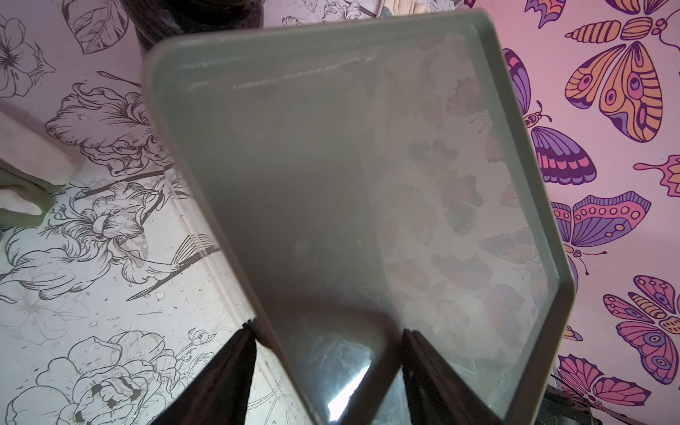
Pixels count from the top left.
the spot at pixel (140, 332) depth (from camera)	21.1 centimeters
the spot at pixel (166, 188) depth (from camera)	23.3 centimeters
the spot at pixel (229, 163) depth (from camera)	7.0 centimeters
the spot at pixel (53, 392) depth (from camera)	18.2 centimeters
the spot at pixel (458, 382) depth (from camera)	6.9 centimeters
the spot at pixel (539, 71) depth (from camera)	50.7 centimeters
